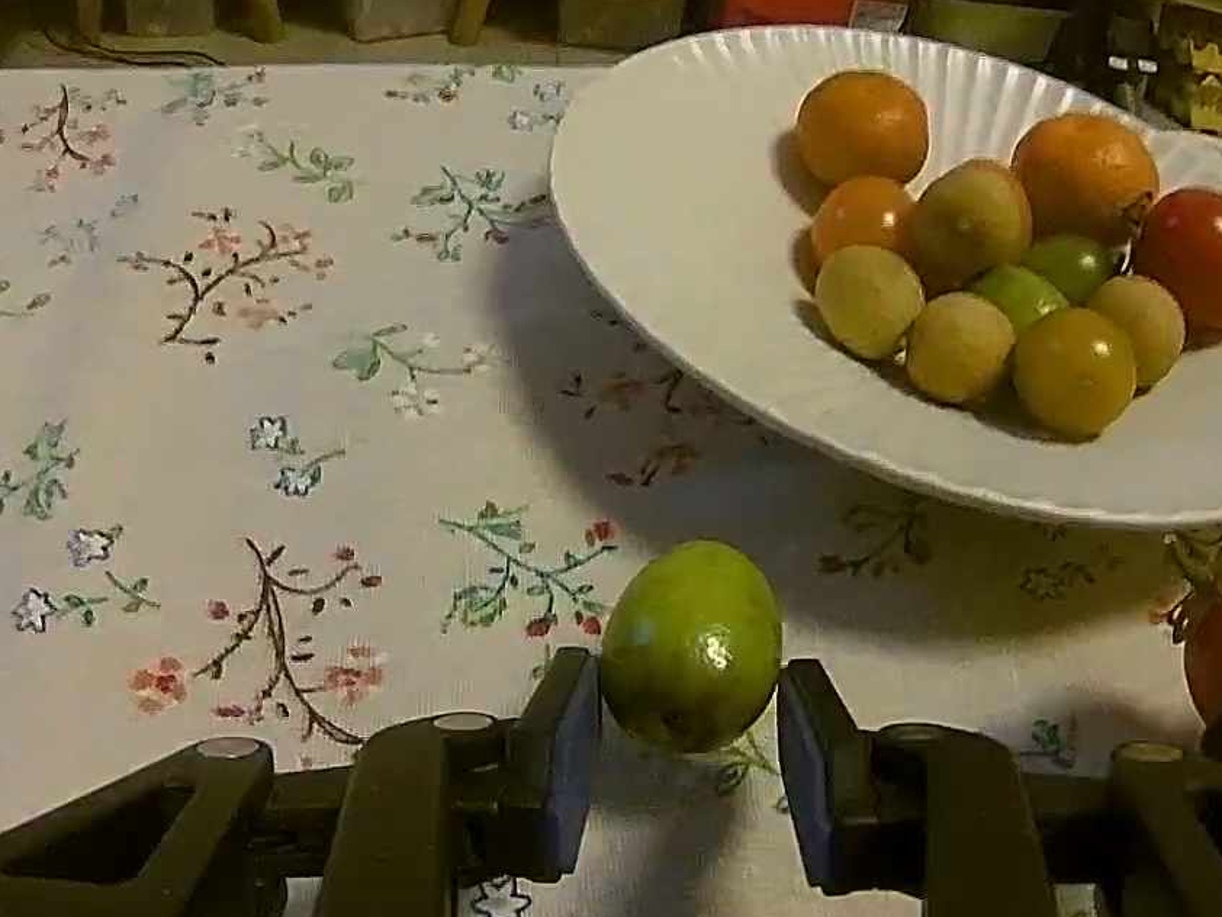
Would you say the green fruit at (690, 659) is wider than 0.6 in? Answer: yes
Taking depth into account, what's the distance between the green lime at (1077, 267) and the white plate at (682, 214)? [inches] No need to be exact. Tell me briefly. Answer: Just about 4 in.
What depth would a depth sensor at the camera report for the green fruit at (690, 659)? [inches] No need to be exact. Tell me briefly. Answer: Approximately 6 in.
how far is it the floral cloth at (5, 437) to the green fruit at (690, 659)
[inches] No need to be exact. Tell me briefly. Answer: Estimated: 6 in.
